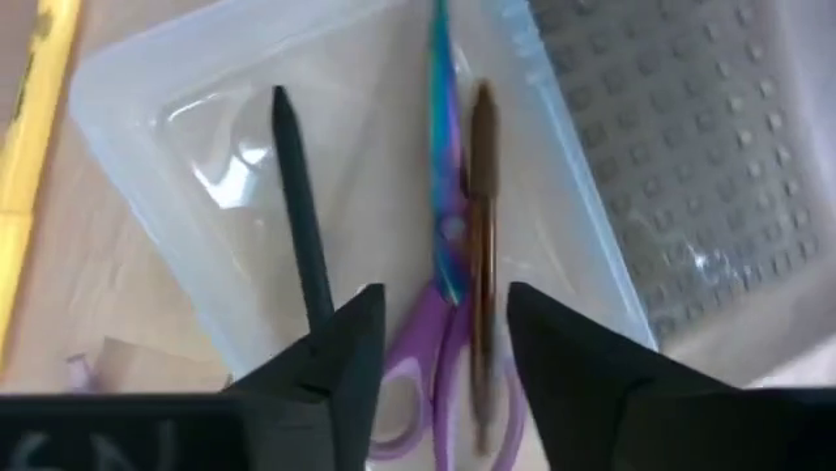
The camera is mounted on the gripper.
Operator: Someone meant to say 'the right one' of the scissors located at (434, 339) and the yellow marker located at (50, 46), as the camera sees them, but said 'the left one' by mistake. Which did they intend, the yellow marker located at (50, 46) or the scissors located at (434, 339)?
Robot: the scissors
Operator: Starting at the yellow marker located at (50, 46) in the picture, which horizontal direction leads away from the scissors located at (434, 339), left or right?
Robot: left
